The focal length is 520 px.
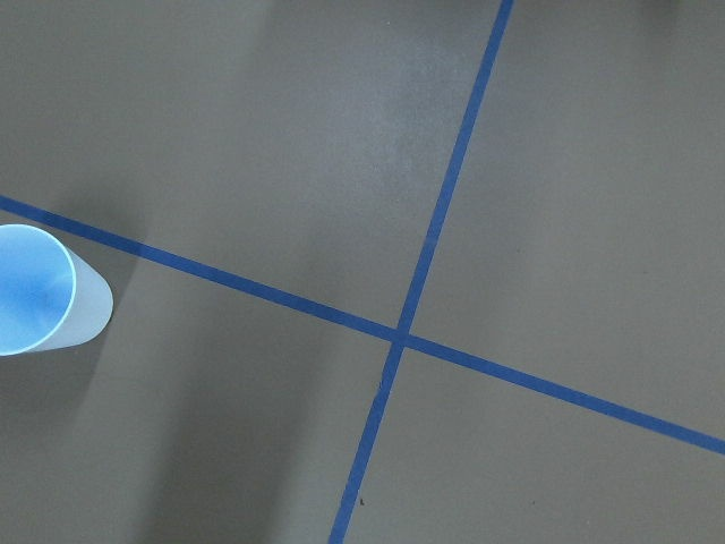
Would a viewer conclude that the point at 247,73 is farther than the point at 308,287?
Yes

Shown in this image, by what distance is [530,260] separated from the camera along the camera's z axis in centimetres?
41.2

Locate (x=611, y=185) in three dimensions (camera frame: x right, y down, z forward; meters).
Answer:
(0.203, -0.069, 0.426)

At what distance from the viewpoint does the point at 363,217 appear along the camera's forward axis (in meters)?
0.409

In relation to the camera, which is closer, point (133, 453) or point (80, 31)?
point (133, 453)

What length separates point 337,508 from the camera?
0.372 metres

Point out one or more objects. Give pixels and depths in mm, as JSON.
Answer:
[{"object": "cup", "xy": [47, 294], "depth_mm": 382}]

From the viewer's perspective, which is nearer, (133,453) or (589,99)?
(133,453)

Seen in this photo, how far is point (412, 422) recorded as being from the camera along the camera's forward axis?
15.16 inches

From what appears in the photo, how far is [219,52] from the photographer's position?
0.424 m

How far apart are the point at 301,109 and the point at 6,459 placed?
1.097 feet

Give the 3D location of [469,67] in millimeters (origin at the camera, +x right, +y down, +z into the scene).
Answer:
(89, -169, 436)

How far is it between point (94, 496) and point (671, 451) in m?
0.421

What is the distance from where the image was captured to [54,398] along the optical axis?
1.221ft

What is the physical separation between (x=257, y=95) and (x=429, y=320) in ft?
0.738

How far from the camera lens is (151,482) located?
36.7 centimetres

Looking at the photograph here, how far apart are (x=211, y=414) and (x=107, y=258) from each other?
14.0 cm

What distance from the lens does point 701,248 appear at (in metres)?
0.422
